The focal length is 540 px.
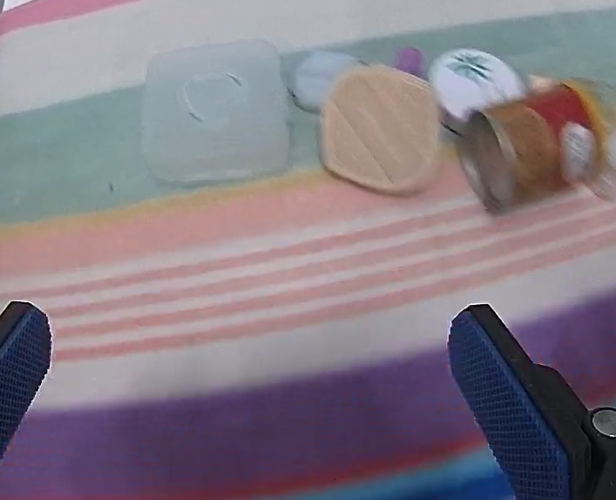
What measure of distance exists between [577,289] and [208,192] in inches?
8.25

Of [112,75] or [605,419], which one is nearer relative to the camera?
[605,419]

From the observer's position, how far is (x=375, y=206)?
28.5 centimetres

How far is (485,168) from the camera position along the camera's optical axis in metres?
0.266

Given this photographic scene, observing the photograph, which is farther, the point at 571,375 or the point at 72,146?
the point at 72,146

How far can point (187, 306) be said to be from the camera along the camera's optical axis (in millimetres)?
267

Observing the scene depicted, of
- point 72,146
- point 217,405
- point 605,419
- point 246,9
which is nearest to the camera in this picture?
point 605,419

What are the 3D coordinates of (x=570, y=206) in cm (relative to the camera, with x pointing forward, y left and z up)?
(28.3, -15.1, 2.0)

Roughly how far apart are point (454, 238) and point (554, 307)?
67mm

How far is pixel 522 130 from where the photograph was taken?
0.240m

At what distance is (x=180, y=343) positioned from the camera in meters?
0.261

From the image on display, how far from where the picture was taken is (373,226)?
0.281 m

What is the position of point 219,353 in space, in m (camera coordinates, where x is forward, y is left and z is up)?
(0.259, 0.042, -0.051)

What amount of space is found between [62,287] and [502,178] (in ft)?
0.771

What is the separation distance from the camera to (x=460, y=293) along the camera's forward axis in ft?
0.880

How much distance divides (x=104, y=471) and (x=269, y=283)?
12.8 centimetres

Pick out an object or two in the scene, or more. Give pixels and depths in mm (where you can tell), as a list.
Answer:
- clear lidded box (213, 122)
- wooden coaster (379, 131): 270 mm

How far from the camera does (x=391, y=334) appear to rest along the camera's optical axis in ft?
0.859
